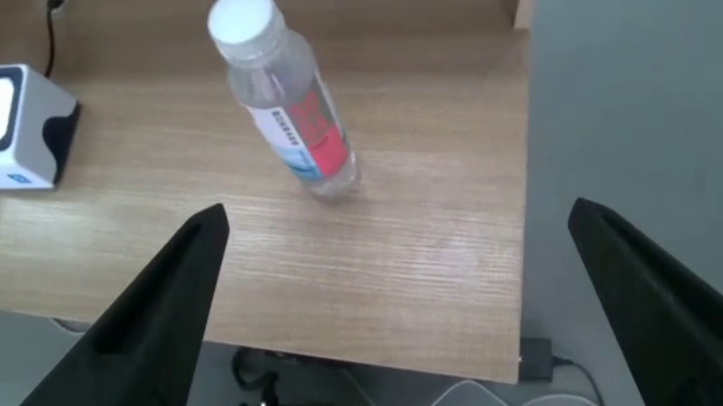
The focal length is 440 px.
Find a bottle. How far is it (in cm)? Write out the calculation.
Position in the image: (278, 88)
Opposite edges: (248, 110), (321, 81)
Size in the image = √((321 - 248)² + (110 - 81)²) = 79 px
Real size ≈ 4.9 cm
Distance = focal length × real size / size in the image = 440 × 4.9 / 79 = 27.3 cm
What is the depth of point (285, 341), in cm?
37.6
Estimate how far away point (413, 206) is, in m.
0.39
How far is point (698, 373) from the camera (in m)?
0.07
